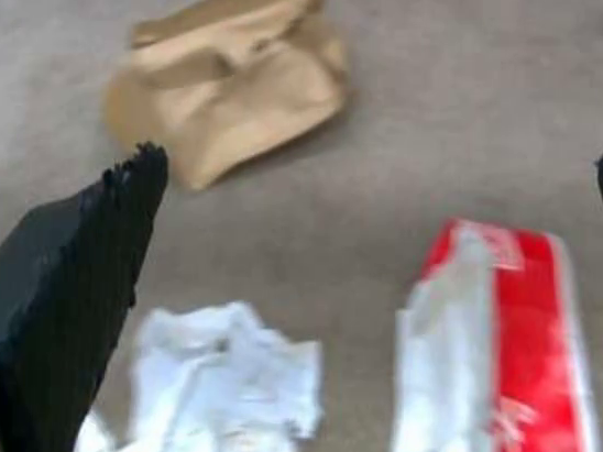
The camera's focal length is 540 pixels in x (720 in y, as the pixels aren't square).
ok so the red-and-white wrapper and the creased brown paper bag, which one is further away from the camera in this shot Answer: the creased brown paper bag
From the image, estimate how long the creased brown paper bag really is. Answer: 16.7 cm
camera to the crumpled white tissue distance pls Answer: 28.7 cm
